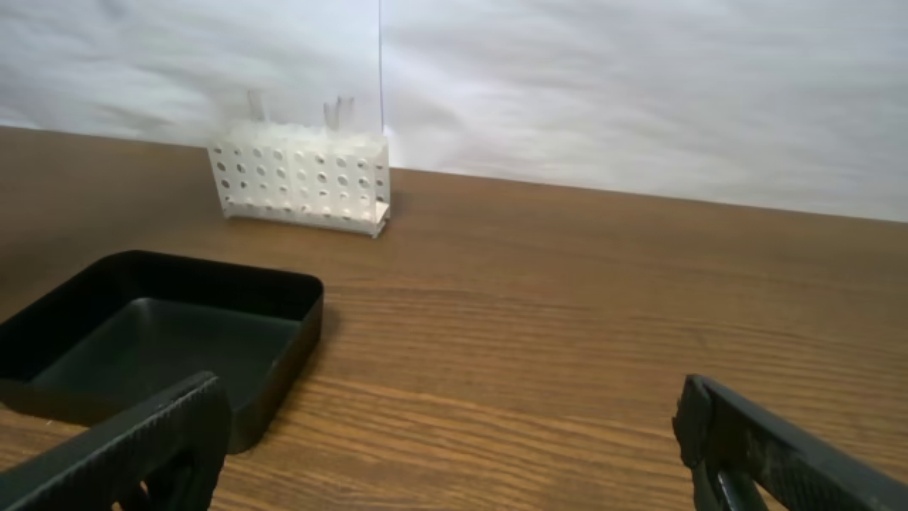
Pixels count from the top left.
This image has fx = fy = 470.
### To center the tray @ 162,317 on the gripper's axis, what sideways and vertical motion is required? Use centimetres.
Move 23.5 cm to the left and 14.1 cm down.

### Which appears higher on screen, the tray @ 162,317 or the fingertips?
The tray @ 162,317 is higher in the picture.

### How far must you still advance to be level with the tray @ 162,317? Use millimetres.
Approximately 225 mm.

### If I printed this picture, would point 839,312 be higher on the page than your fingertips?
Yes.

